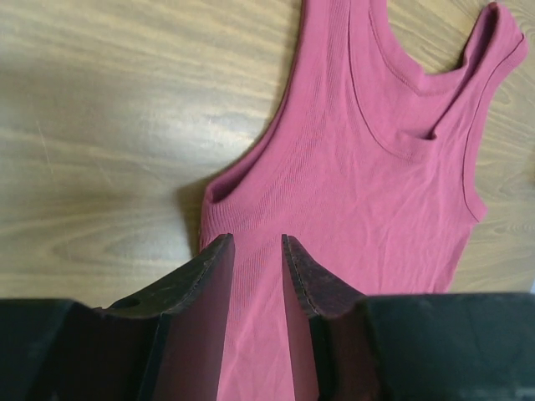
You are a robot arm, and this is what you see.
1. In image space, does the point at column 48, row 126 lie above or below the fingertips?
The point at column 48, row 126 appears above the fingertips in the shot.
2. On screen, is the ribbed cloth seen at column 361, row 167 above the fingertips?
Yes.
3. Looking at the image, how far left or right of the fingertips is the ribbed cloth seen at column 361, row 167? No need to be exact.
8cm right.
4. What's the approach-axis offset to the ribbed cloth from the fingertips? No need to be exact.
About 11cm along the axis.
